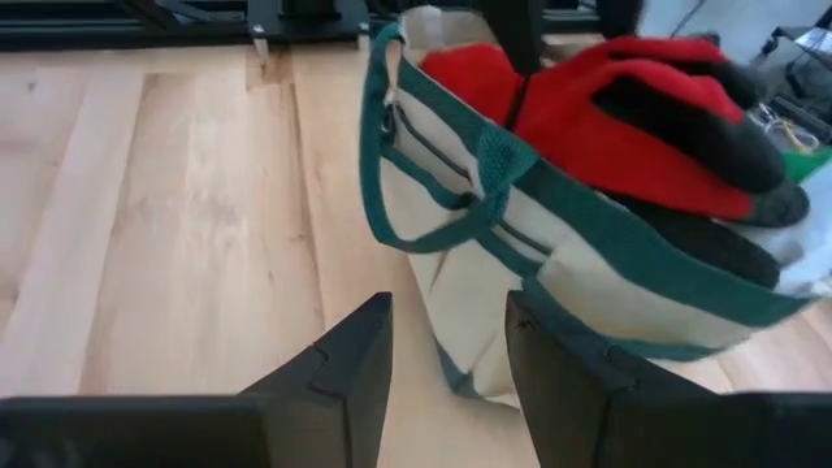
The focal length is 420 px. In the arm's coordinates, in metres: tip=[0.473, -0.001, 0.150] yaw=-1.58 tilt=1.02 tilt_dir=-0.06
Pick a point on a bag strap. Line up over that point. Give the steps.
Bag strap: pixel (507, 160)
Going straight down, the gripper lands at: (406, 443)
Offset right in the picture ≈ 0.025 m
Offset up in the picture ≈ 0.065 m
Picture right, in the arm's axes = (cos(yaw), sin(yaw)) = (cos(-1.58), sin(-1.58)) = (-0.009, -1.000)
Picture up, in the arm's axes = (-sin(yaw), cos(yaw)) = (1.000, -0.009)
Move = offset right × picture right + offset up × picture up = 0.025 × (-0.009, -1.000) + 0.065 × (1.000, -0.009) = (0.065, -0.026) m
Goal = tip + move = (0.473, -0.001) + (0.065, -0.026) = (0.538, -0.027) m
Distance to move = √(0.065² + (-0.026)²) = 0.070 m
Lined up before moving (within 0.02 m)? 0.070 ≥ 0.02, so no
